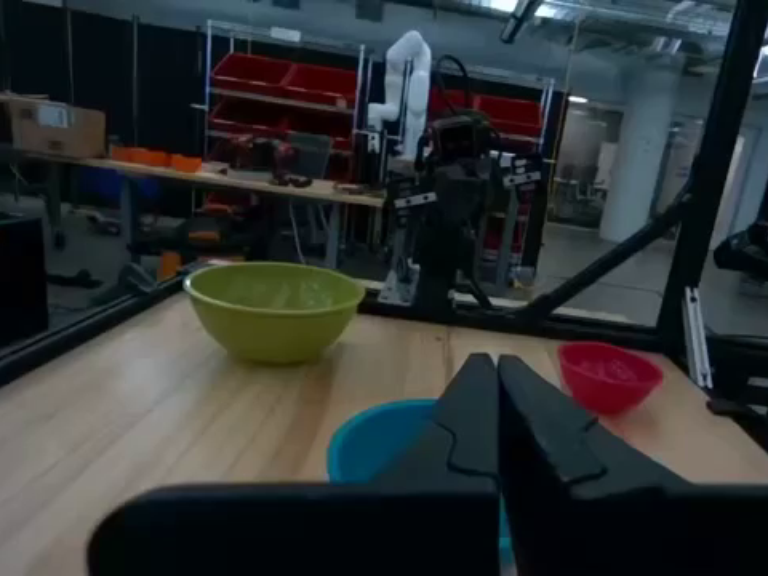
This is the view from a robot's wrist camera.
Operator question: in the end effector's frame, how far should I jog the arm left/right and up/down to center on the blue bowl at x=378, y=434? left 6.9 cm, then down 16.3 cm
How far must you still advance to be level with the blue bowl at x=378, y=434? 21.3 cm
